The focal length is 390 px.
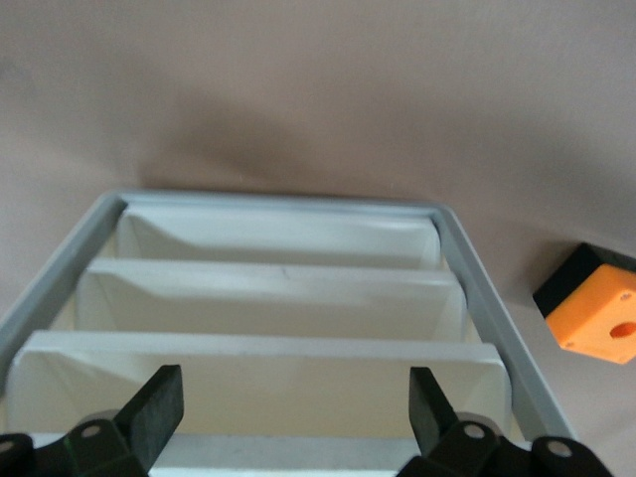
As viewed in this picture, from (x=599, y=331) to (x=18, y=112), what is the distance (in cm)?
50.2

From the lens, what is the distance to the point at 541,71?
10.31 inches

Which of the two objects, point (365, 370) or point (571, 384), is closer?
point (365, 370)

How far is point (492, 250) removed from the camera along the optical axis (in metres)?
0.358

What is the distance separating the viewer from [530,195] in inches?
12.62

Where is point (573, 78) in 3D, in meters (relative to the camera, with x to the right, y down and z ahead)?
(0.175, -0.114, 0.265)

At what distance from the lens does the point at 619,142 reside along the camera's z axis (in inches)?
11.47

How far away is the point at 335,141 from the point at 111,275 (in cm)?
18.5

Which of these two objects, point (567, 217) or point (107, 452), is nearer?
point (107, 452)

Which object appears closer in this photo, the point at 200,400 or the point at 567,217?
the point at 200,400

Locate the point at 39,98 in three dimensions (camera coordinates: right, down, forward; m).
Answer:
(-0.208, -0.106, 0.281)

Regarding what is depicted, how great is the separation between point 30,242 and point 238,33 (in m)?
0.284

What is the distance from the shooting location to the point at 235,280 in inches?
10.30

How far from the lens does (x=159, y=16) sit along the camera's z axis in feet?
0.812

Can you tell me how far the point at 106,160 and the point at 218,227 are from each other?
0.105 meters

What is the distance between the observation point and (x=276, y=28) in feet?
0.821

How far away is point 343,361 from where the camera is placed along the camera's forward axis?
20.3cm
